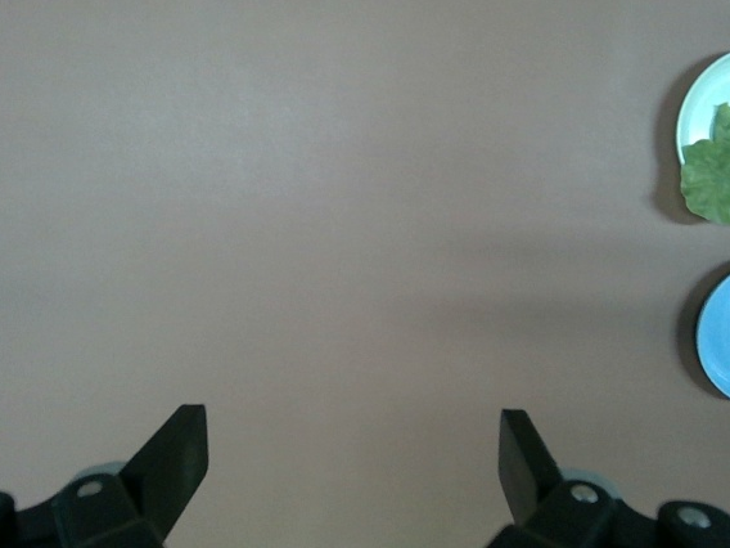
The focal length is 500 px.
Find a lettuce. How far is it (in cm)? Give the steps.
Location: (717, 193)
Edge pixels: (714, 221), (720, 104)
Size in the image = √((720 - 714)² + (221 - 104)²) = 117 px
Actual size ≈ 14.7 cm
Depth = focal length × actual size / size in the image = 500 × 14.7 / 117 = 62.8 cm
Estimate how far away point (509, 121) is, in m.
0.616
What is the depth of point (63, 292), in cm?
63.9
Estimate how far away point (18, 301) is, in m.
0.640
